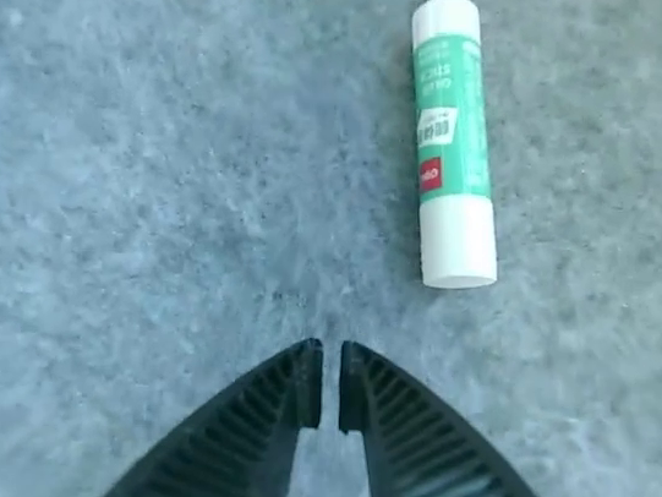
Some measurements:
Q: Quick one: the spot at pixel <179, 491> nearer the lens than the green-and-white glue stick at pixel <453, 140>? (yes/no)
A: Yes.
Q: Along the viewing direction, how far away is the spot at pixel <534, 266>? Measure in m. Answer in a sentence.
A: Relative to the camera, the spot at pixel <534, 266> sits at a depth of 0.160m.
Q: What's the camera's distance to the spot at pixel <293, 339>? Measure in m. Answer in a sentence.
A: From the viewpoint of this photo, the spot at pixel <293, 339> is 0.152m away.
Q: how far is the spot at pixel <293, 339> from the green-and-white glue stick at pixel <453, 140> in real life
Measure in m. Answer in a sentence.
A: The direct distance between the green-and-white glue stick at pixel <453, 140> and the spot at pixel <293, 339> works out to 0.070m.
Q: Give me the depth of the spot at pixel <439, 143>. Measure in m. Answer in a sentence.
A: Seen from the camera, the spot at pixel <439, 143> lies at a depth of 0.150m.
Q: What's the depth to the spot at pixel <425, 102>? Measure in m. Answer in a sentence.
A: Relative to the camera, the spot at pixel <425, 102> sits at a depth of 0.157m.
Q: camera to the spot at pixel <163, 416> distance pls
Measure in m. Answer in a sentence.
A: Judging by eye, the spot at pixel <163, 416> is 0.146m from the camera.
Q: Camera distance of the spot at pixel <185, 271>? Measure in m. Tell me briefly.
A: The depth at the spot at pixel <185, 271> is 0.155m.
